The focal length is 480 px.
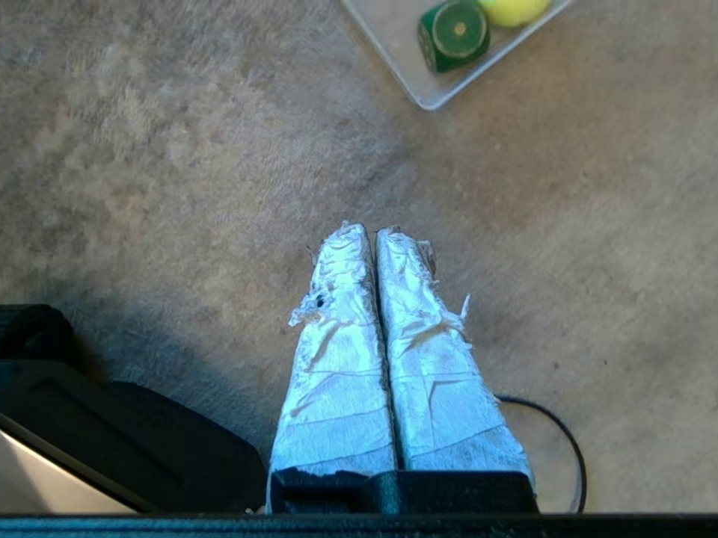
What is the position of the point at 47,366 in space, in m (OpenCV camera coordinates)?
(-0.228, 0.072, 0.337)

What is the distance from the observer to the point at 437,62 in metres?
0.43

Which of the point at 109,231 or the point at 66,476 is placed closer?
the point at 66,476

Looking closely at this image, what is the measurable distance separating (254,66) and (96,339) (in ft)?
1.11

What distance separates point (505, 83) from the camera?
471 millimetres

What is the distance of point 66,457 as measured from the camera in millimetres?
284

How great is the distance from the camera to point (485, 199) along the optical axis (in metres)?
0.49

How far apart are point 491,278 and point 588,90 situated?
0.667ft

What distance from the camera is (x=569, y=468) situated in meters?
0.57

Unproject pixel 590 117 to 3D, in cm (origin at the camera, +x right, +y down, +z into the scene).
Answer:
(22.4, -14.8, 48.1)

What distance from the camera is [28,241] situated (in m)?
0.49

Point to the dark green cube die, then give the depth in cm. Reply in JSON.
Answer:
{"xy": [455, 34], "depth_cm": 41.0}

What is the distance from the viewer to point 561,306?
0.52 meters

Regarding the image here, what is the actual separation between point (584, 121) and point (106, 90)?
1.543 feet

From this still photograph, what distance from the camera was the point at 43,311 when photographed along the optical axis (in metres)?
0.46

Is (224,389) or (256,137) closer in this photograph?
(256,137)

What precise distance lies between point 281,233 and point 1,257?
0.31m

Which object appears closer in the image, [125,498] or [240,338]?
[125,498]
